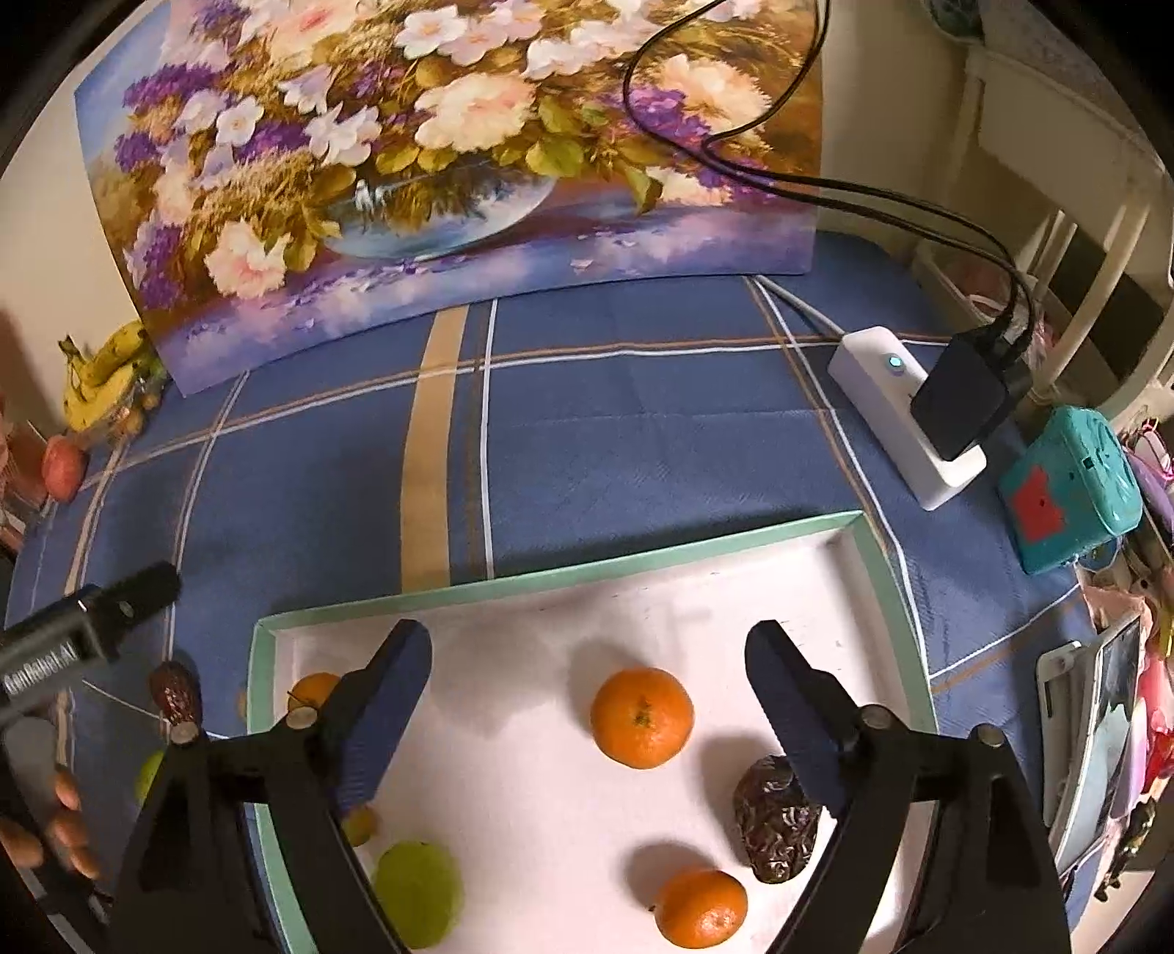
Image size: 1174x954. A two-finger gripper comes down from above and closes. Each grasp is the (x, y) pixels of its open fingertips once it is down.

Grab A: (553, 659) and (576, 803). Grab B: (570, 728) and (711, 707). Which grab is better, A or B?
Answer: B

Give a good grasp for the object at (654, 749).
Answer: [[627, 647], [655, 790]]

